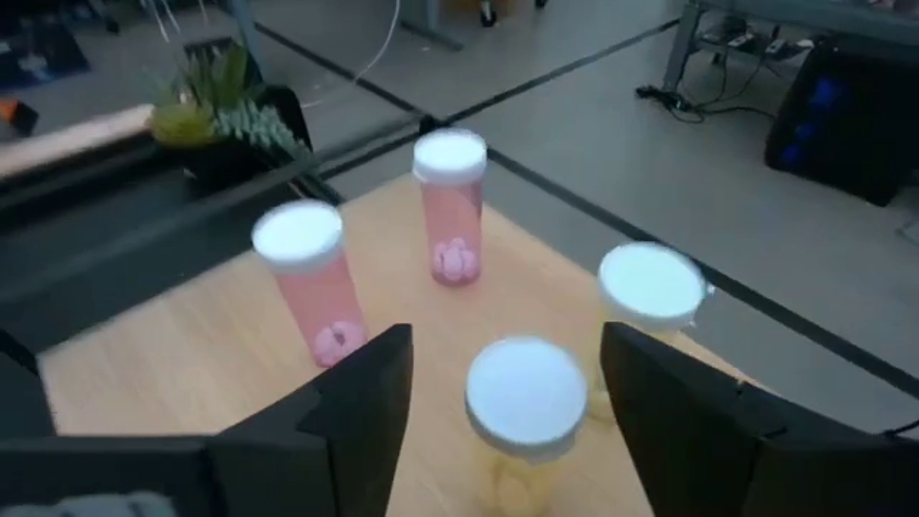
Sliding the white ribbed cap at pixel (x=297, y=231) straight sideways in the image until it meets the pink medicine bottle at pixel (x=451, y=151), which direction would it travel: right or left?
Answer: Right
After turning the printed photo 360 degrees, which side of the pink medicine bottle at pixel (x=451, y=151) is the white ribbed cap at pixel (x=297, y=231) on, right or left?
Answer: Left
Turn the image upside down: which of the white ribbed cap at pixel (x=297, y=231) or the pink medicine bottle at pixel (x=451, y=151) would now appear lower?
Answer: The pink medicine bottle
